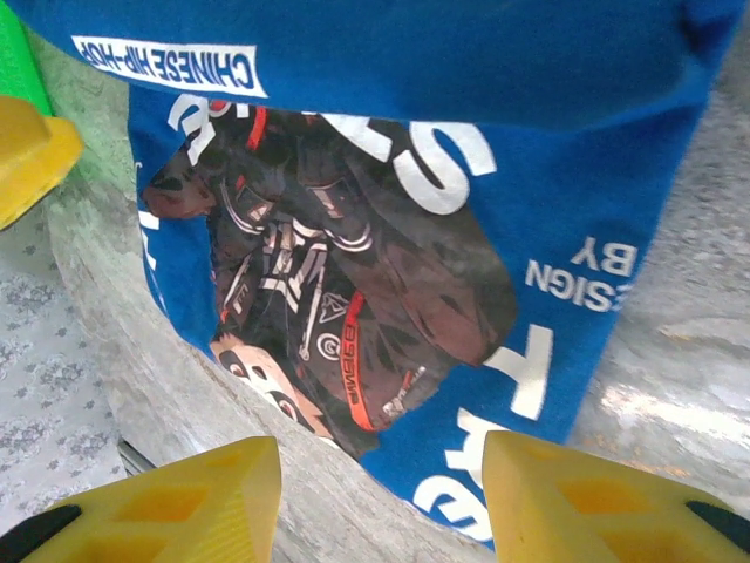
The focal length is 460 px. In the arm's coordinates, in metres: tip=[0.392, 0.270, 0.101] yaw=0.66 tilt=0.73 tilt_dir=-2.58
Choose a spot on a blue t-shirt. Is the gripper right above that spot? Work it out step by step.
Blue t-shirt: at (413, 272)
Going straight down, the gripper lands at: (505, 353)
Error right in the picture: about -0.034 m
Error up in the picture: about 0.017 m
Picture right, in the arm's axes = (cos(yaw), sin(yaw)) = (cos(0.66), sin(0.66)) = (0.790, 0.613)
Picture up, in the arm's axes = (-sin(yaw), cos(yaw)) = (-0.613, 0.790)
Move = error right * picture right + error up * picture up = -0.034 * (0.790, 0.613) + 0.017 * (-0.613, 0.790) = (-0.037, -0.007) m
Goal = tip + move = (0.392, 0.270) + (-0.037, -0.007) = (0.355, 0.263) m
Length of the move = sqrt((-0.037)^2 + (-0.007)^2) = 0.038 m
Lined up (within 0.02 m)? 0.038 >= 0.02, so no
